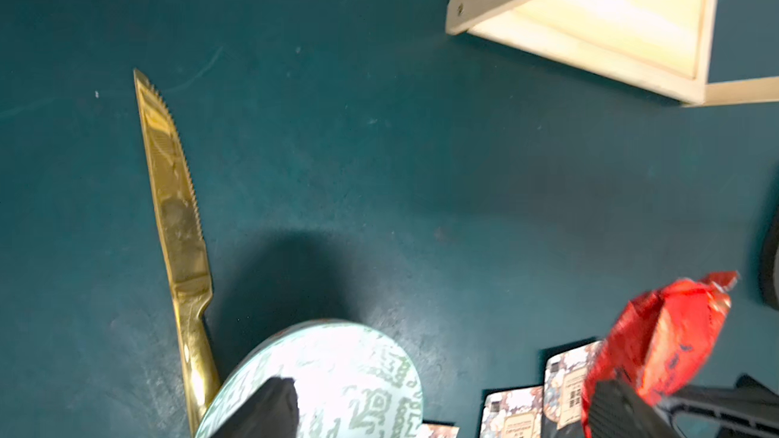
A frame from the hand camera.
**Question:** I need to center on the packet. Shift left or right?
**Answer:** The packet lies to the gripper's right.

